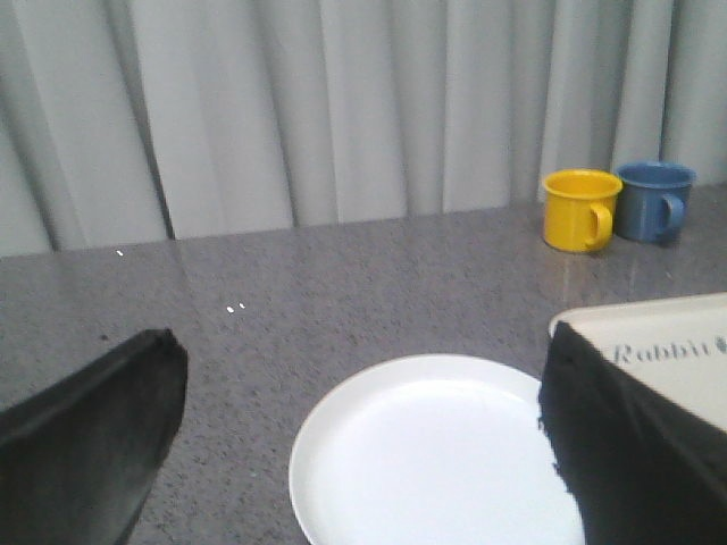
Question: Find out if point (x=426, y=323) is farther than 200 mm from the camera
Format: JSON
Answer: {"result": true}

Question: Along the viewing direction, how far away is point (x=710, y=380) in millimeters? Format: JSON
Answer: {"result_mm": 395}

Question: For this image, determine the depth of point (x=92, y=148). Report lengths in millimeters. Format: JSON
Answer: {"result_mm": 651}

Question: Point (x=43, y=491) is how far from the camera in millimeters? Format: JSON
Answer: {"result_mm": 69}

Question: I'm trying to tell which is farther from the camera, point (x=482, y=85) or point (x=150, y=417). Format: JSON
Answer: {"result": "point (x=482, y=85)"}

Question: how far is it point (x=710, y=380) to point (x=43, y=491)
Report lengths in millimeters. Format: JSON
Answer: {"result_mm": 437}

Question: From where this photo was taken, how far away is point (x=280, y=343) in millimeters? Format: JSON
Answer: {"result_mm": 494}

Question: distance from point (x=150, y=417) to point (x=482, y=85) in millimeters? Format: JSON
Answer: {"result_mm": 621}

